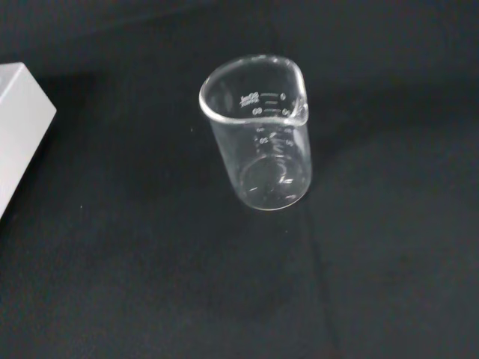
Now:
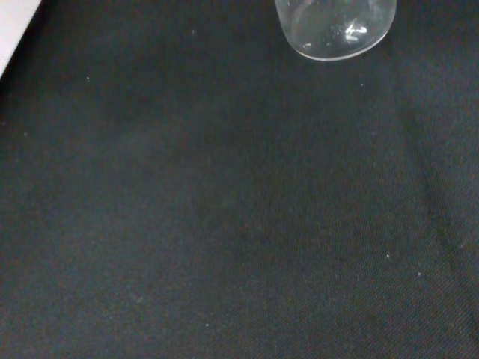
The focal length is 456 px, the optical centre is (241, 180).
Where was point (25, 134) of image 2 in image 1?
[28, 252]
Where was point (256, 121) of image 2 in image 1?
[211, 254]
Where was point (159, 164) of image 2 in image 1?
[136, 286]
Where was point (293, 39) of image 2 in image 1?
[239, 193]
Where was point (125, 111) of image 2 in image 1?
[110, 238]
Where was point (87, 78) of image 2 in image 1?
[81, 206]
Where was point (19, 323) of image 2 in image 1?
out of view
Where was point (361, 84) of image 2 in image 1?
[286, 231]
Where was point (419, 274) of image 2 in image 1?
out of view
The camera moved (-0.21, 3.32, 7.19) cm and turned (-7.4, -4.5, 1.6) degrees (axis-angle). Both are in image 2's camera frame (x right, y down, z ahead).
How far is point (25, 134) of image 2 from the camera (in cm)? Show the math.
Match in image 1: (28, 252)
Lens distortion: small
Without the rotation = (28, 252) rotated by (7.4, 4.5, -1.6) degrees = (74, 196)
Shift in y = 196 - 134 = 62 px
Pixels from centre = 196 - 180 = 16 px
Depth = (focal length * move down - pixels from centre * move ahead) / shift = (456 * 3.32 - 16 * 7.19) / 62 = (1513.92 - 115.04) / 62 = 1398.88 / 62 = 22.6 cm
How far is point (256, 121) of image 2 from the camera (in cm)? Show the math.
Match in image 1: (211, 254)
Lens distortion: small
Without the rotation = (211, 254) rotated by (7.4, 4.5, -1.6) degrees = (248, 195)
Shift in y = 195 - 121 = 74 px
Pixels from centre = 195 - 180 = 15 px
Depth = (focal length * move down - pixels from centre * move ahead) / shift = (456 * 3.32 - 15 * 7.19) / 74 = (1513.92 - 107.85) / 74 = 1406.07 / 74 = 19.0 cm
